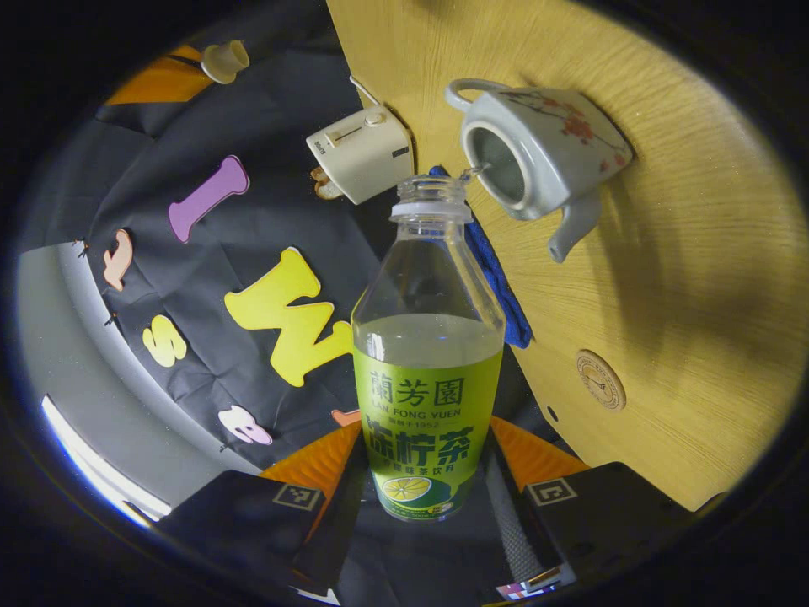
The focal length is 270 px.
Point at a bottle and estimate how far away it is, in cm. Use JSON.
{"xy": [426, 317], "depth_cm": 8.7}
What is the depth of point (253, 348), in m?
0.643
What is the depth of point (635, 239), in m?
0.126
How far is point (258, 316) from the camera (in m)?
0.603
